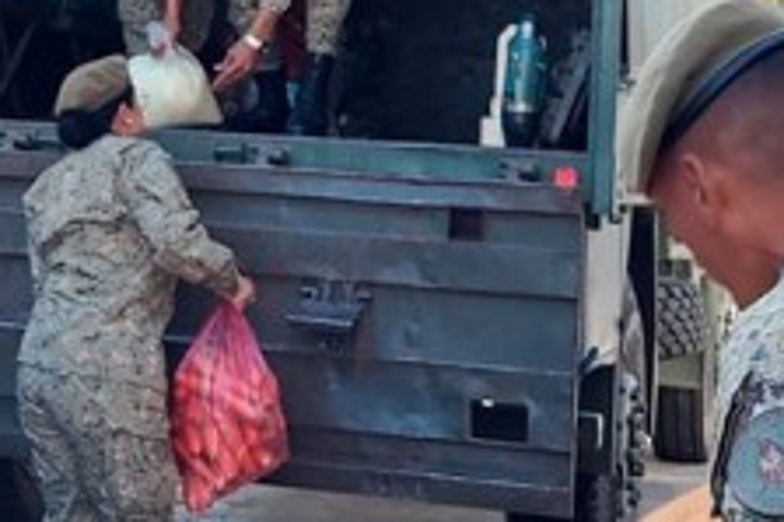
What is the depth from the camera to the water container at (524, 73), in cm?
552.7
